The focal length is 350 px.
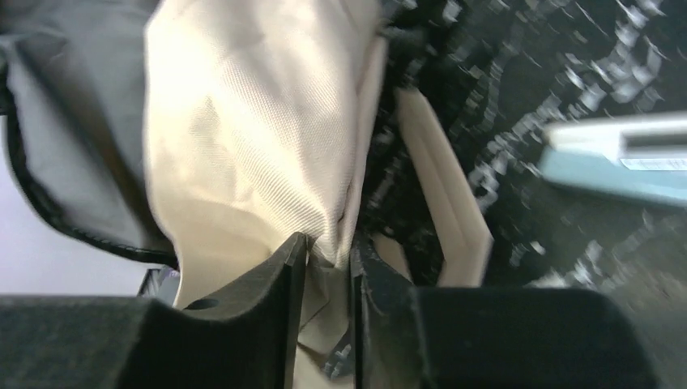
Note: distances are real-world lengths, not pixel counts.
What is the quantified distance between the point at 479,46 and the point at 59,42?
0.343 metres

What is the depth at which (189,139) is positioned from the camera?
0.153 meters

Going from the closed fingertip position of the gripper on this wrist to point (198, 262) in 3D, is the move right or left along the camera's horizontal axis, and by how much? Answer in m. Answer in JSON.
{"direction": "left", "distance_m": 0.059}

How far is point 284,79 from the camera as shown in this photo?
139 mm

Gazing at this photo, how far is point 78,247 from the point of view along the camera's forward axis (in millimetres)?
727

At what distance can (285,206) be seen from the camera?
0.135 metres

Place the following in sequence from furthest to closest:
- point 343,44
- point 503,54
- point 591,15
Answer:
point 503,54 → point 591,15 → point 343,44

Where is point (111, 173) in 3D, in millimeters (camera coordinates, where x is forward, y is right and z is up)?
(280, -187, 20)

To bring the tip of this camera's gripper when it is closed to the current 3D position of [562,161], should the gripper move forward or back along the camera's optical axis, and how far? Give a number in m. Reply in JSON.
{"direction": "forward", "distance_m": 0.076}

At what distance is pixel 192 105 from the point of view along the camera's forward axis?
0.147m

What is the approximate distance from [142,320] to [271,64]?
0.125m

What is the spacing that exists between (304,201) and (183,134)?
6.8 centimetres

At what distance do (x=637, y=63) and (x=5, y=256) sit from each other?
0.965 metres

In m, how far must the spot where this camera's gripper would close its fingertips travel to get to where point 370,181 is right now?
0.238

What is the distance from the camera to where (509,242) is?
263 mm

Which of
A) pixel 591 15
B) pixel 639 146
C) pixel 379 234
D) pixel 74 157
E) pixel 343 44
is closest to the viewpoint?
pixel 343 44

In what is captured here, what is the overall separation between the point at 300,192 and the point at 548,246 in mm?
198

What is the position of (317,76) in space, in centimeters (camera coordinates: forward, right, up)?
(13.8, -1.0, 4.8)

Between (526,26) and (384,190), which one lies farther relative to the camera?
(384,190)

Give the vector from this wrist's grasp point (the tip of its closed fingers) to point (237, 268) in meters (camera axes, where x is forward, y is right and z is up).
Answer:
(0.011, -0.041, -0.015)

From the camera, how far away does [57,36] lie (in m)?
0.260

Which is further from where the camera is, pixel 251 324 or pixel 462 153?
pixel 462 153

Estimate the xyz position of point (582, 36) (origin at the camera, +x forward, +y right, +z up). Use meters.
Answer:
(0.257, 0.177, 0.120)

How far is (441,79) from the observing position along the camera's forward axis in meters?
0.341

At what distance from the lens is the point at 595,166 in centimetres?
21.2

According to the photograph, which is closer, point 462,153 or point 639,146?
point 639,146
